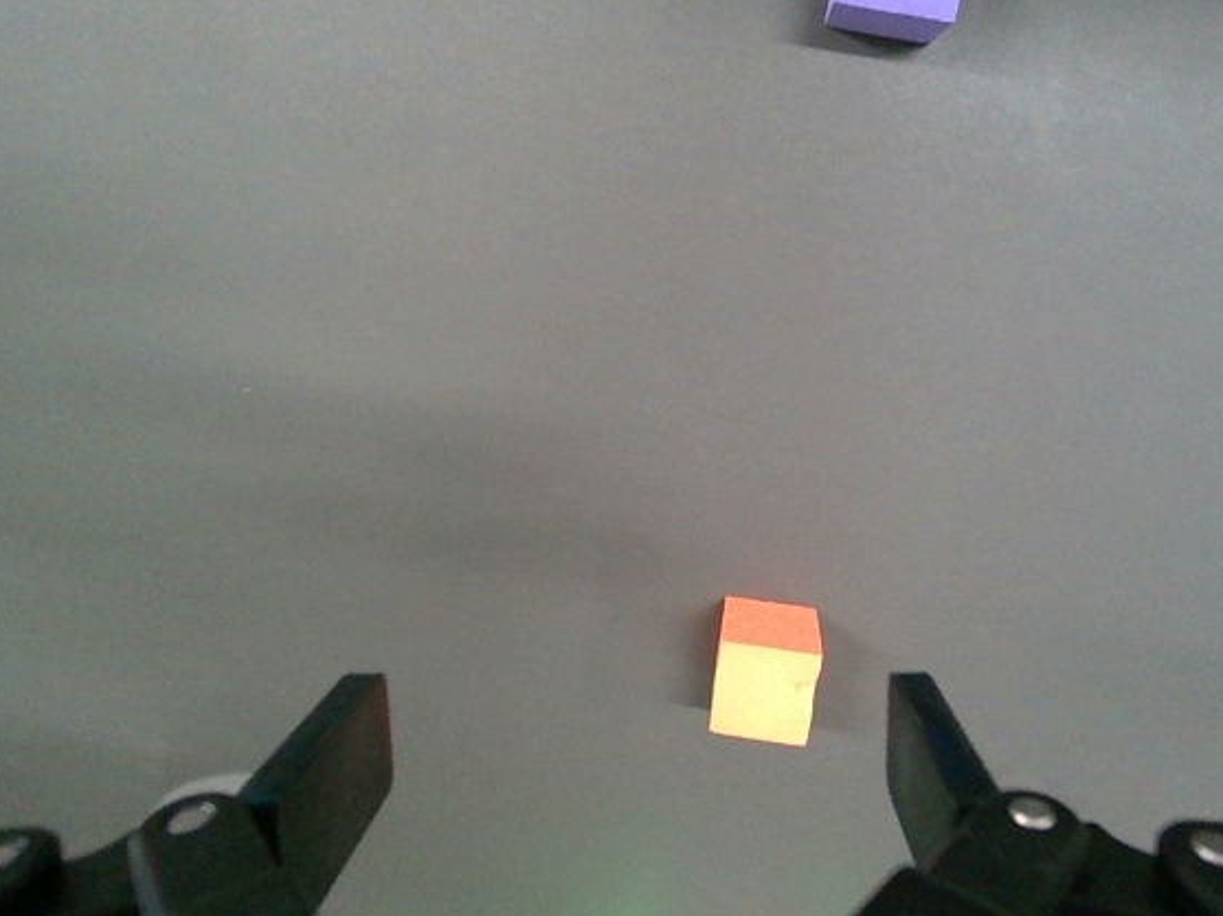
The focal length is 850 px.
Prompt: How wide does the hand have to open to take the orange block at (x=771, y=642) (inches)?
Response: 2.4 inches

Prompt: How far away does the orange block at (x=771, y=642) sit from the point where this was shot (inches)?
Response: 19.9 inches

